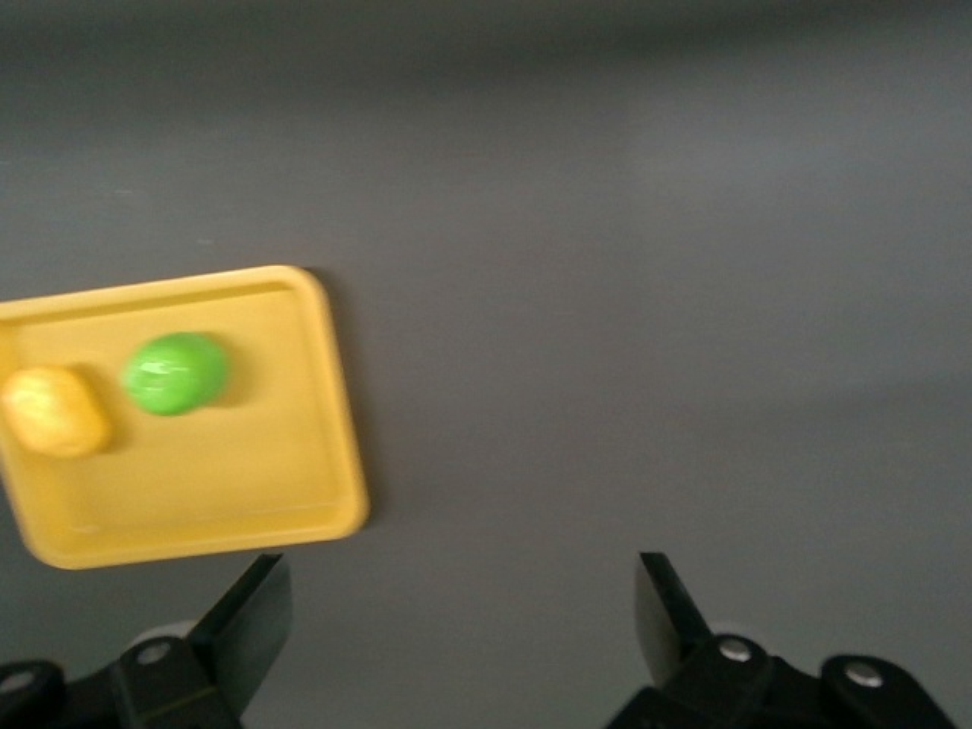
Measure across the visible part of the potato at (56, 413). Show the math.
Actual span ~ 8.6 cm
Opposite edges: (40, 366), (71, 457)
Span in pixels = sqrt((71 - 40)**2 + (457 - 366)**2) = 96 px
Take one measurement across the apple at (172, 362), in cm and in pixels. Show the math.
Actual span ~ 7.1 cm
Opposite edges: (161, 336), (192, 410)
Span in pixels = sqrt((192 - 161)**2 + (410 - 336)**2) = 80 px
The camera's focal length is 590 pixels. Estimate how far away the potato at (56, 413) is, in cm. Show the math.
Depth = focal length * actual span / span in pixels = 590 * 8.6 / 96 = 52.9 cm
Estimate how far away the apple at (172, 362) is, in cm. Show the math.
Depth = focal length * actual span / span in pixels = 590 * 7.1 / 80 = 52.4 cm
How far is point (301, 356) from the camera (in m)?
0.552
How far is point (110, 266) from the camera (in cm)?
53.7
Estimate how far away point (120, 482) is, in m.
0.579
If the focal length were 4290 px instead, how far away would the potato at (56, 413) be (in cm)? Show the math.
Depth = focal length * actual span / span in pixels = 4290 * 8.6 / 96 = 384.3 cm
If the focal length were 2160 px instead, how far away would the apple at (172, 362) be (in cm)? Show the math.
Depth = focal length * actual span / span in pixels = 2160 * 7.1 / 80 = 191.7 cm
